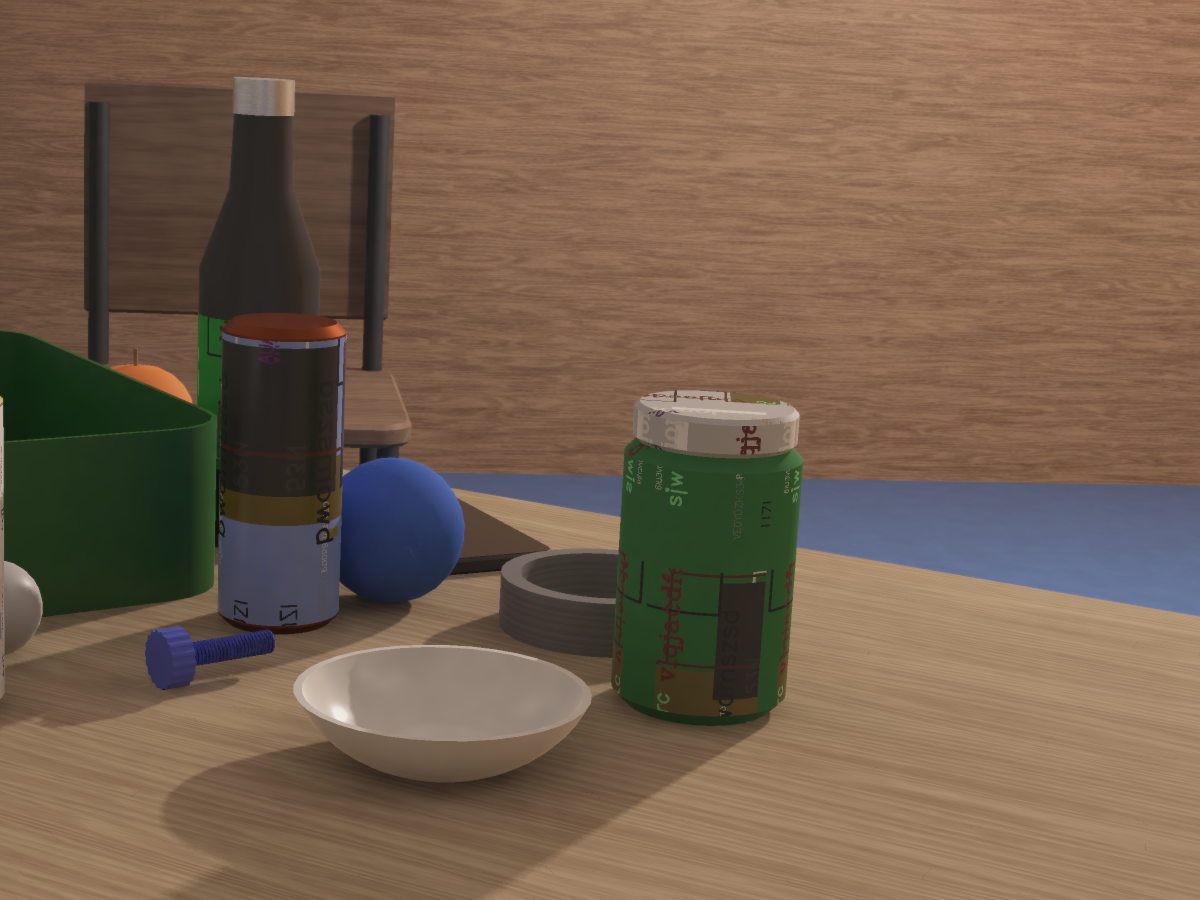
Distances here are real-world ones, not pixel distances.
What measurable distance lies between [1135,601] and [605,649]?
2.954m

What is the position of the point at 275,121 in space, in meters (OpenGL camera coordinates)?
(-0.158, 0.160, -0.995)

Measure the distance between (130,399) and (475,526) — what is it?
186 millimetres

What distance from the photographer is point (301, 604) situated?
884 mm

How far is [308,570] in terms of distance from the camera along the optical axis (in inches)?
34.76

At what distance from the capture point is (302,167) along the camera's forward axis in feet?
9.330

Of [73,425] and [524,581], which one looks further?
[73,425]

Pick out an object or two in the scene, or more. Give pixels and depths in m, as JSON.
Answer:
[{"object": "bowl", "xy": [441, 709], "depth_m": 0.784}, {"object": "jar", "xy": [707, 556], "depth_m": 0.782}]

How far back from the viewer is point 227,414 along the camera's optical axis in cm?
87.5

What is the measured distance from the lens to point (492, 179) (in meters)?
4.276

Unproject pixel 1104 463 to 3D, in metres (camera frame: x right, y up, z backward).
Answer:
(1.143, -0.031, -4.637)

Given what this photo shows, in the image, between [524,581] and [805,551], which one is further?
[805,551]

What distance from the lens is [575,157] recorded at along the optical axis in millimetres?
4295

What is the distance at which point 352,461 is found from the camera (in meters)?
4.354

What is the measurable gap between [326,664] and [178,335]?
356.8cm

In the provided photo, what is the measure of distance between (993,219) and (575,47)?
3.264ft

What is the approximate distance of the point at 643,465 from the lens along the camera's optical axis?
2.587 feet

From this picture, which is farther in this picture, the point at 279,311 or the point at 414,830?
the point at 279,311
